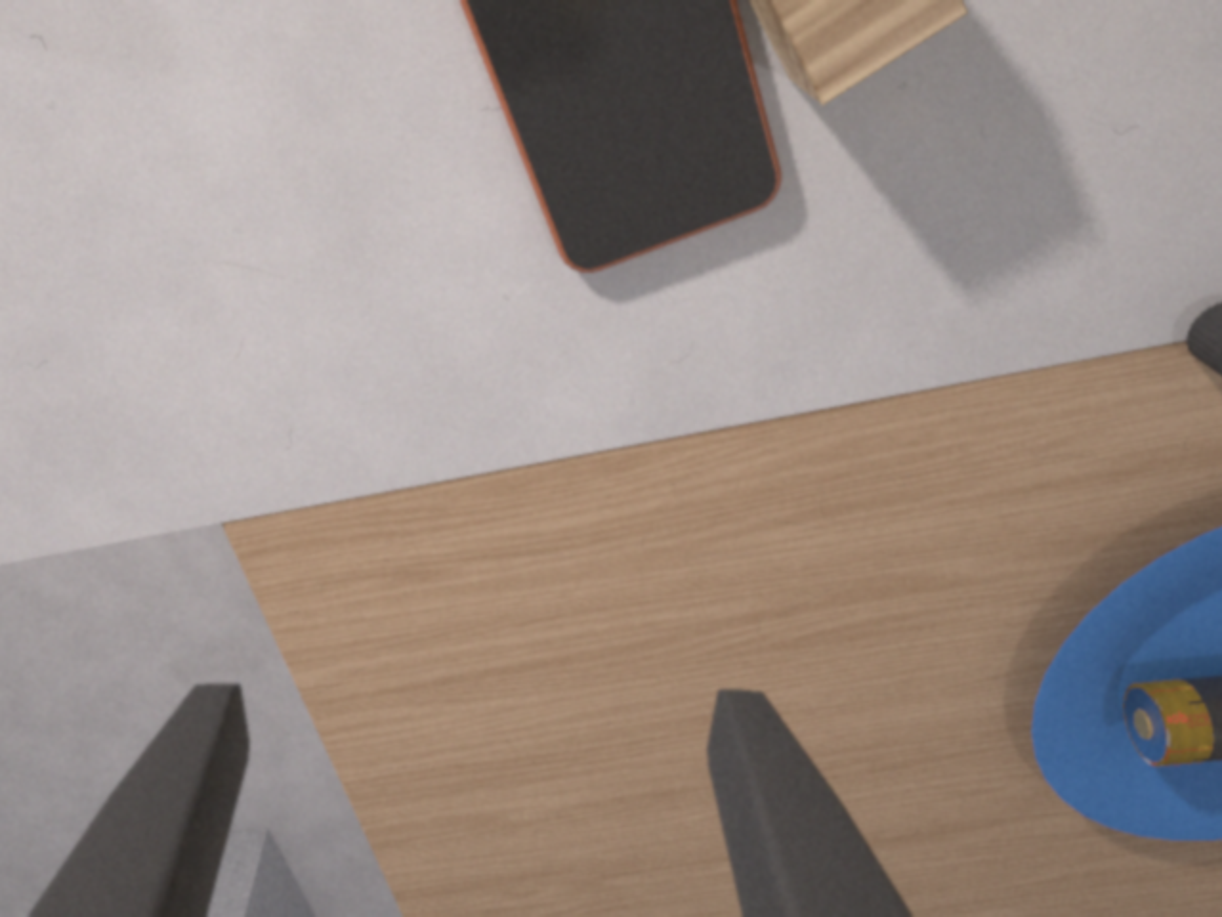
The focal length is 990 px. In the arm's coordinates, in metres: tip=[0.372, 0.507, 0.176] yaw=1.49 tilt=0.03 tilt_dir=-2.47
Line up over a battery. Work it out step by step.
Battery: at (1221, 717)
Spot straight below the gripper: (503, 181)
Offset right in the picture ~ 0.286 m
Offset up in the picture ~ -0.192 m
Picture right, in the arm's axes = (cos(yaw), sin(yaw)) = (cos(1.49), sin(1.49)) = (0.081, 0.997)
Picture up, in the arm's axes = (-sin(yaw), cos(yaw)) = (-0.997, 0.081)
Move = offset right * picture right + offset up * picture up = 0.286 * (0.081, 0.997) + (-0.192) * (-0.997, 0.081) = (0.215, 0.270) m
New position = tip + move = (0.372, 0.507) + (0.215, 0.270) = (0.587, 0.777) m
Length of the move = sqrt(0.215**2 + 0.270**2) = 0.345 m
Lined up before the move (within 0.02 m)? 0.345 >= 0.02, so no
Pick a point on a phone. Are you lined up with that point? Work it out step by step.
Phone: at (629, 119)
Spot straight below the gripper: (503, 181)
Offset right in the picture ~ 0.037 m
Offset up in the picture ~ 0.021 m
Picture right, in the arm's axes = (cos(yaw), sin(yaw)) = (cos(1.49), sin(1.49)) = (0.081, 0.997)
Picture up, in the arm's axes = (-sin(yaw), cos(yaw)) = (-0.997, 0.081)
Move = offset right * picture right + offset up * picture up = 0.037 * (0.081, 0.997) + 0.021 * (-0.997, 0.081) = (-0.018, 0.039) m
New position = tip + move = (0.372, 0.507) + (-0.018, 0.039) = (0.354, 0.546) m
Length of the move = sqrt((-0.018)**2 + 0.039**2) = 0.043 m
Lined up (within 0.02 m)? 0.043 >= 0.02, so no
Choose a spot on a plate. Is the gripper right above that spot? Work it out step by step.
Plate: at (1175, 635)
Spot straight below the gripper: (503, 181)
Offset right in the picture ~ 0.279 m
Offset up in the picture ~ -0.175 m
Picture right, in the arm's axes = (cos(yaw), sin(yaw)) = (cos(1.49), sin(1.49)) = (0.081, 0.997)
Picture up, in the arm's axes = (-sin(yaw), cos(yaw)) = (-0.997, 0.081)
Move = offset right * picture right + offset up * picture up = 0.279 * (0.081, 0.997) + (-0.175) * (-0.997, 0.081) = (0.197, 0.264) m
New position = tip + move = (0.372, 0.507) + (0.197, 0.264) = (0.569, 0.771) m
Length of the move = sqrt(0.197**2 + 0.264**2) = 0.329 m
Lined up (within 0.02 m)? 0.329 >= 0.02, so no
